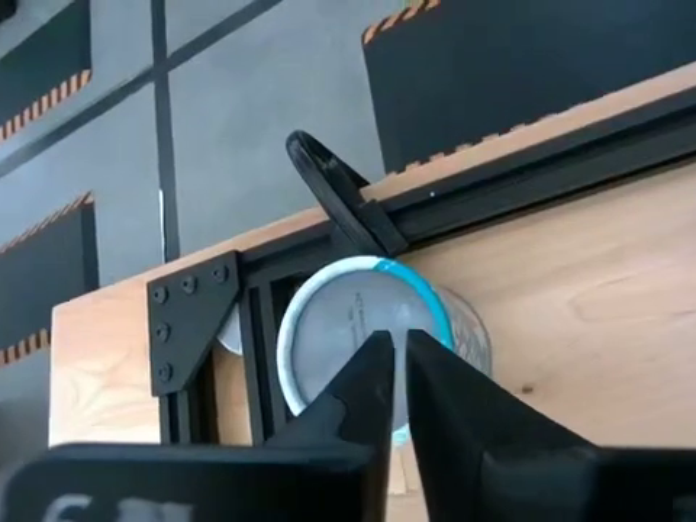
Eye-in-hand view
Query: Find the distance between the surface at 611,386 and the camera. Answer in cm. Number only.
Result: 17.0
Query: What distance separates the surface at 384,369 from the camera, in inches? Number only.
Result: 3.3
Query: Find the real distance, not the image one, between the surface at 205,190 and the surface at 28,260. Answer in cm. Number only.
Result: 106.7
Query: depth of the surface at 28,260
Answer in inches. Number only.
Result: 82.4
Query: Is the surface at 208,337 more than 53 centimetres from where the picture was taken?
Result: No.
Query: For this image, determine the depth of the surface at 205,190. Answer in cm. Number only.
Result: 163.8
